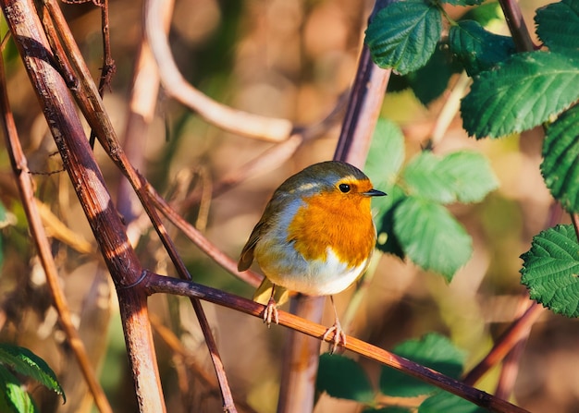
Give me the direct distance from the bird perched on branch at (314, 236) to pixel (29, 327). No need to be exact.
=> ~30cm
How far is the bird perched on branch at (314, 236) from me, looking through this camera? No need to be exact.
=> ~71cm
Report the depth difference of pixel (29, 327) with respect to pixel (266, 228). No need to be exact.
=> ~15cm
